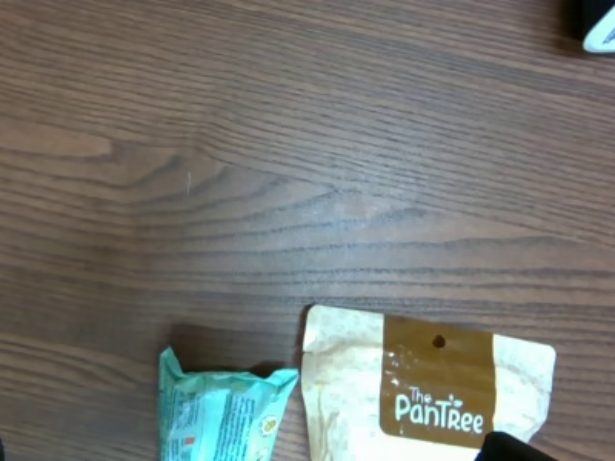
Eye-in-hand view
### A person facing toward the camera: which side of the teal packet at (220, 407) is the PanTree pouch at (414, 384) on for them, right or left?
left

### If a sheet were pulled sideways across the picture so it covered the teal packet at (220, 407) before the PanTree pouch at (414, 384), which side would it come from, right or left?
left

